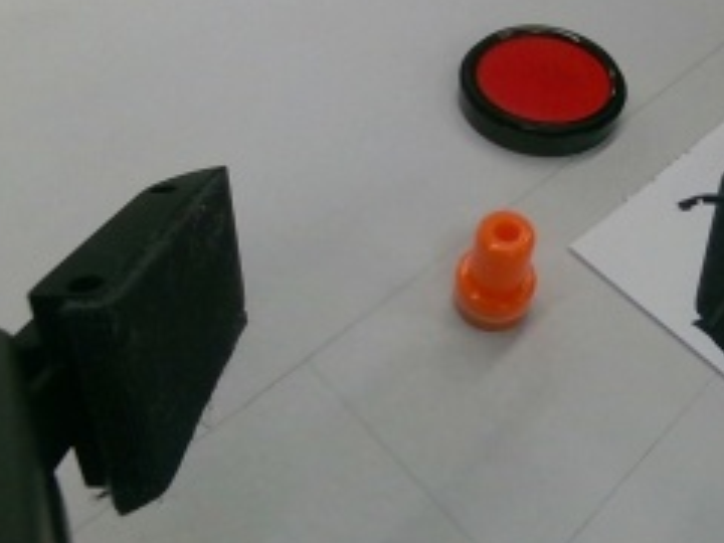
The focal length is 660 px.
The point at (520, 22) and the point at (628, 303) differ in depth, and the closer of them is the point at (628, 303).
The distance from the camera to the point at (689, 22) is thirty centimetres.
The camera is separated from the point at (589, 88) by twenty-six centimetres.
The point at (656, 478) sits eighteen centimetres from the camera.
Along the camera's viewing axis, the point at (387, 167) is twenty-five centimetres out.
